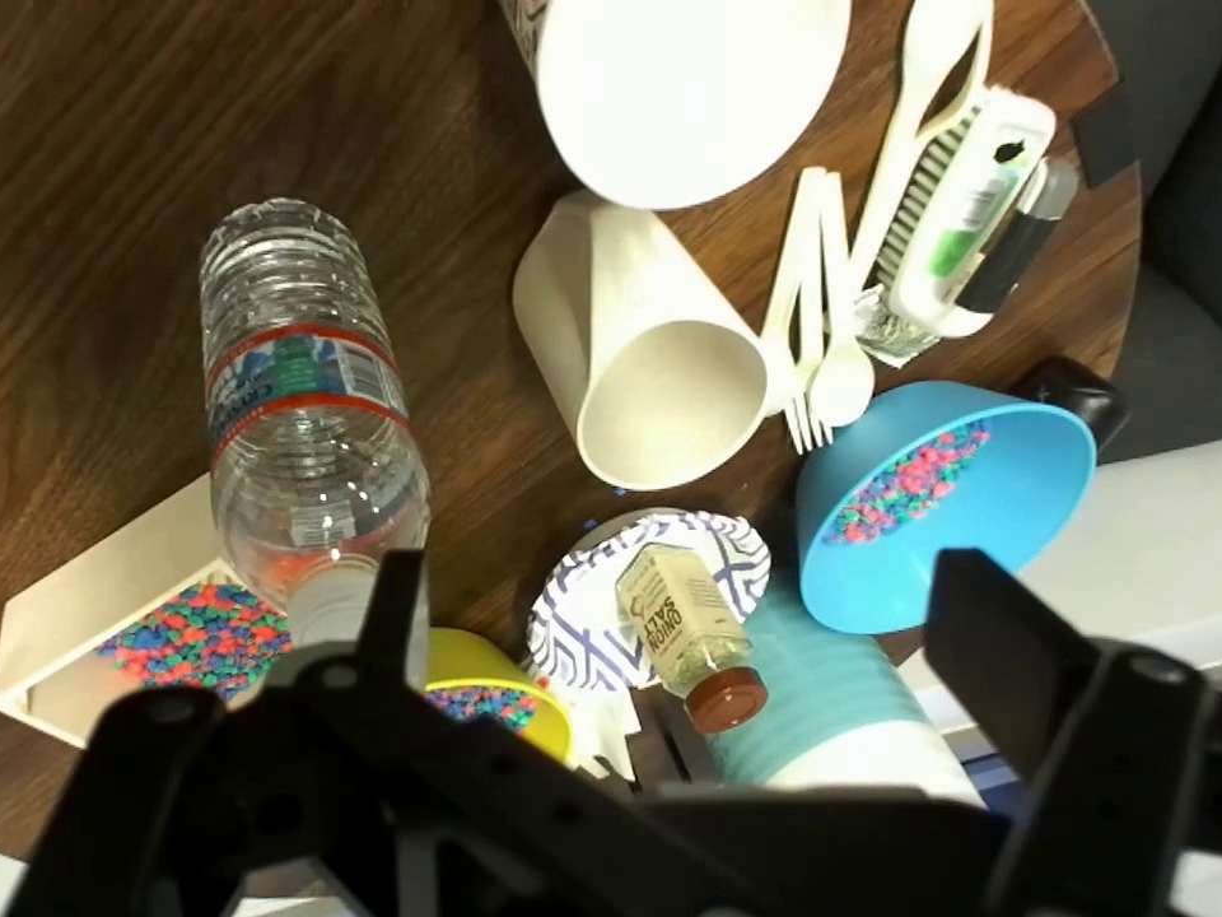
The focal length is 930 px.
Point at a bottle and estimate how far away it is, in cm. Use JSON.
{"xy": [317, 462], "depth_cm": 25.6}
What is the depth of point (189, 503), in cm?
43.7
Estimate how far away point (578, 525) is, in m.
0.543
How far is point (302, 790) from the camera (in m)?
0.114
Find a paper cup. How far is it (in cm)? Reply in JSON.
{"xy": [657, 358], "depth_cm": 39.0}
